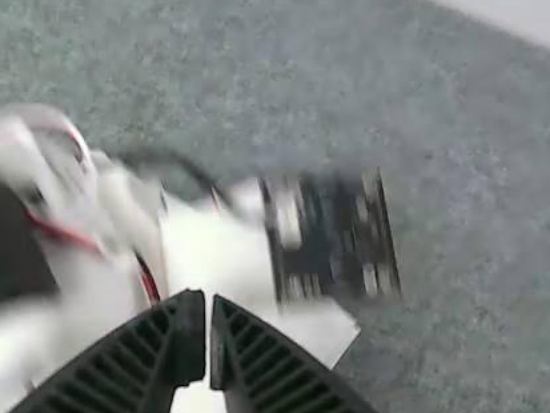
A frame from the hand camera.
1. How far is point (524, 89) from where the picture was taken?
50.3 centimetres
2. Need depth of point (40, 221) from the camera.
13.8 centimetres
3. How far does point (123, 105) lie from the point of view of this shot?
37.8 centimetres
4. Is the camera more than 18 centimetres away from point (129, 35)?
yes
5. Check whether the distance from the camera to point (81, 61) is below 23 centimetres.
no
